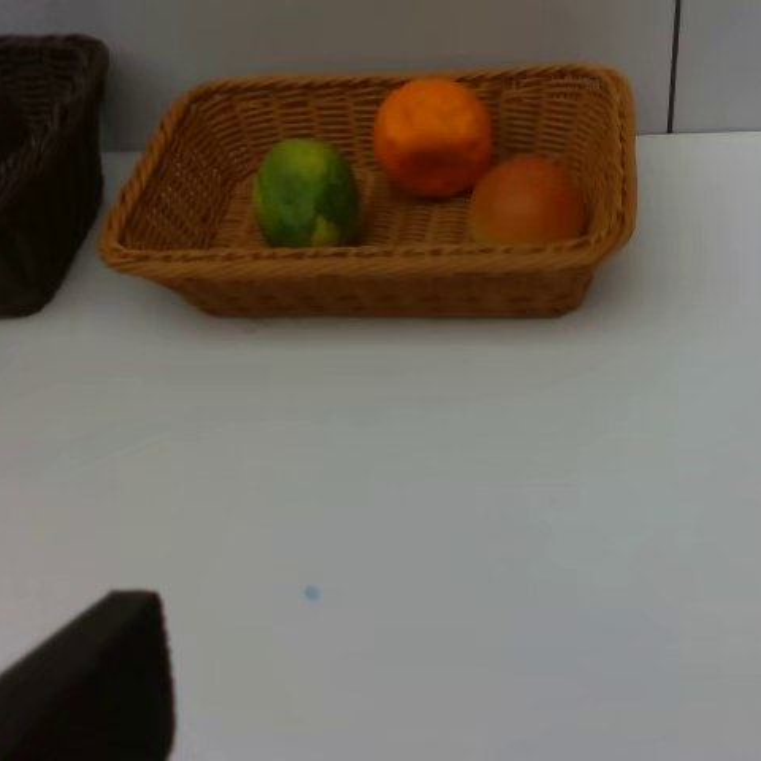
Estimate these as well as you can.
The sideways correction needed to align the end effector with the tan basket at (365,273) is 5.9 cm left.
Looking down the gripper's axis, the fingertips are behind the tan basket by 37.6 cm.
